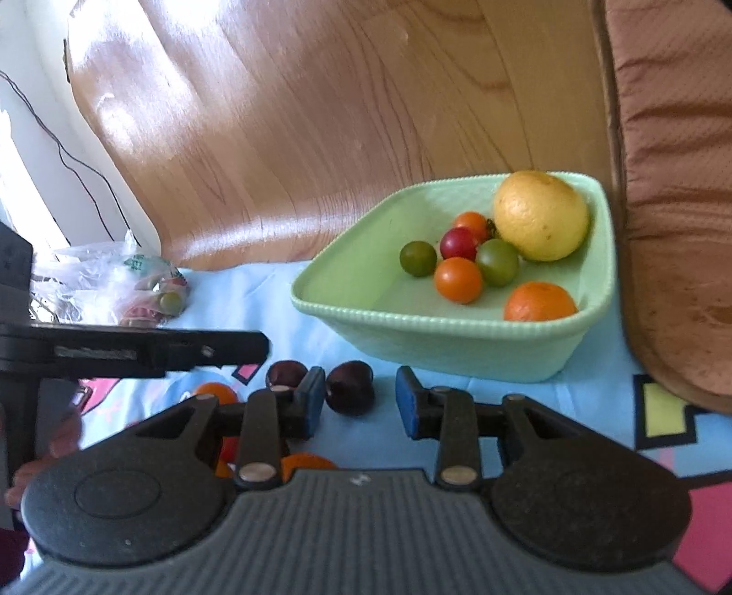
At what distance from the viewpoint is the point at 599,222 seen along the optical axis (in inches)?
6.17

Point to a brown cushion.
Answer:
(673, 182)

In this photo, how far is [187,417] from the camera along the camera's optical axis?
0.08 metres

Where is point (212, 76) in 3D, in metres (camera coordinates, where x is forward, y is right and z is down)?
(0.286, -0.157, -0.234)

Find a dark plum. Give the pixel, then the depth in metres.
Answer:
[350,387], 0.164 metres

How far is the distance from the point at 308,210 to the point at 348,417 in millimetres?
267

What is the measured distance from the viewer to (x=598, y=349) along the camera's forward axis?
13.8 cm

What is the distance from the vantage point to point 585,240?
0.582 feet

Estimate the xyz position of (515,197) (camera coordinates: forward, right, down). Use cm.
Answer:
(18.6, 9.5, -5.9)

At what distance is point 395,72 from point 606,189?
0.18 metres

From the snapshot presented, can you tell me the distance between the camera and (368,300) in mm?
240

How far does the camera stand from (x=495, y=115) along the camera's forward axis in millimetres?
218

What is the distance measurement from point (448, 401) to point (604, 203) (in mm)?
154

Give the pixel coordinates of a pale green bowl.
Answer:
(457, 343)

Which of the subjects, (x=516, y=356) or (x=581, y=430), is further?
(x=516, y=356)

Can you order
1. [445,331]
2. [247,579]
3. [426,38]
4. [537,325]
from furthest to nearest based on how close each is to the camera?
[426,38] > [445,331] > [537,325] > [247,579]

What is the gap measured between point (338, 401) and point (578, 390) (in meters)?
0.12

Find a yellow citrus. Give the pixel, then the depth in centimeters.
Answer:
[539, 215], 17.3 centimeters

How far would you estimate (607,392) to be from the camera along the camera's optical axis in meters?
0.12

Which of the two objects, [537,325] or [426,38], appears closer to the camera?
[537,325]

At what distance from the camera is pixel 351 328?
0.17 metres
